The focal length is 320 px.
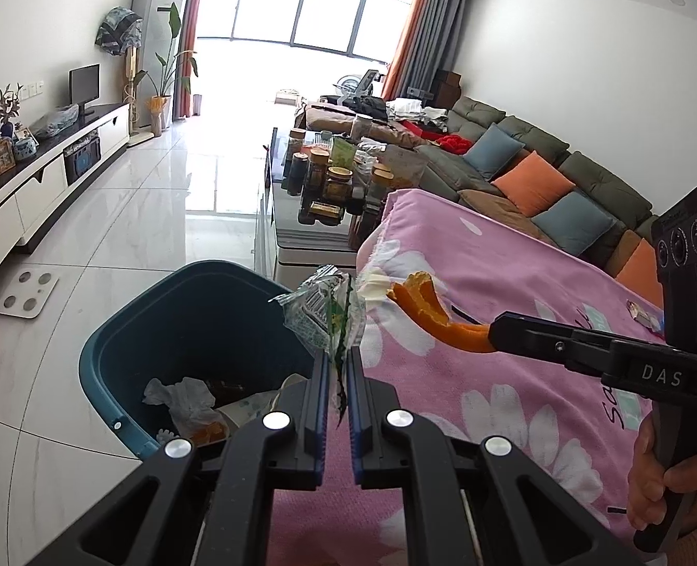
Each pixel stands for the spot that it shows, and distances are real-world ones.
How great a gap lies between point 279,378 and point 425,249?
20.0cm

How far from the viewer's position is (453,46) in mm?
2762

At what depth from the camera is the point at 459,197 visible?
1681 millimetres

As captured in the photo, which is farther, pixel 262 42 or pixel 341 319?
pixel 262 42

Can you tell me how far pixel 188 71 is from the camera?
239.4cm

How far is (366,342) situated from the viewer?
0.20m

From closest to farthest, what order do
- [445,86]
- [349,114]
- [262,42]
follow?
[349,114], [445,86], [262,42]

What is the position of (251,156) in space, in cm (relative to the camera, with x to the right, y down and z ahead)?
(-75.9, -99.7, 229.4)

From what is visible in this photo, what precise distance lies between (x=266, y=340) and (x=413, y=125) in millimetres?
2596

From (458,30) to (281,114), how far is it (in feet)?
7.84

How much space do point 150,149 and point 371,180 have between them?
2.14m

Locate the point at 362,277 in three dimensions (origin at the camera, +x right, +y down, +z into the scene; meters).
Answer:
(0.011, -0.005, 0.257)

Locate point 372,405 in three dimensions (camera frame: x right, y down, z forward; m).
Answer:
(0.007, 0.033, 0.082)

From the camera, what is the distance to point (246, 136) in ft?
8.76

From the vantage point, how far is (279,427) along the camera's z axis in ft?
0.23

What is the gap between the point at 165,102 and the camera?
2.25 metres

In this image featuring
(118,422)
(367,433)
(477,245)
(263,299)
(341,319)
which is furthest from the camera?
(477,245)

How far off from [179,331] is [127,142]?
2621 mm

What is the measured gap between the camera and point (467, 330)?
0.15 metres

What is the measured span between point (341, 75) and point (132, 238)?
397.7cm

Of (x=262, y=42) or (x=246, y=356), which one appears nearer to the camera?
(x=246, y=356)

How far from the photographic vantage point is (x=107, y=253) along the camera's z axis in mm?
1123

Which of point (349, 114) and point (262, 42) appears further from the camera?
point (262, 42)
